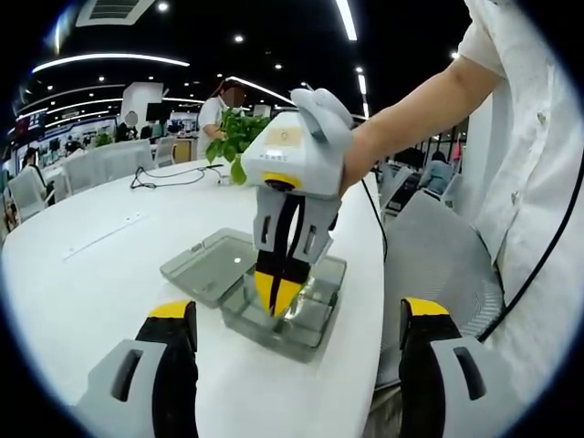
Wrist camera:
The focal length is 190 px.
Depth to the box near [263, 331], please. I need it in mm.

166 millimetres.

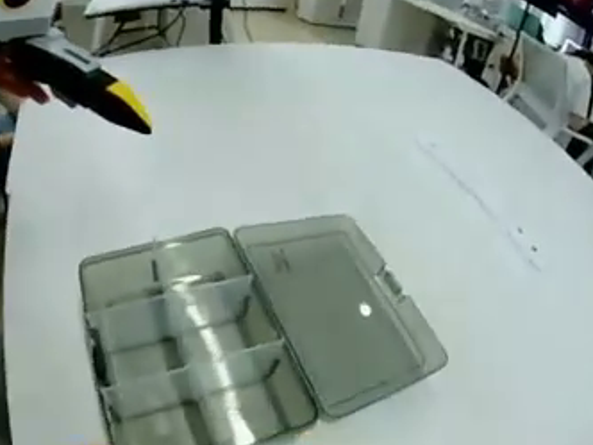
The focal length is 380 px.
Depth to the spot at [352, 72], please. I need it in mm.

783 millimetres.

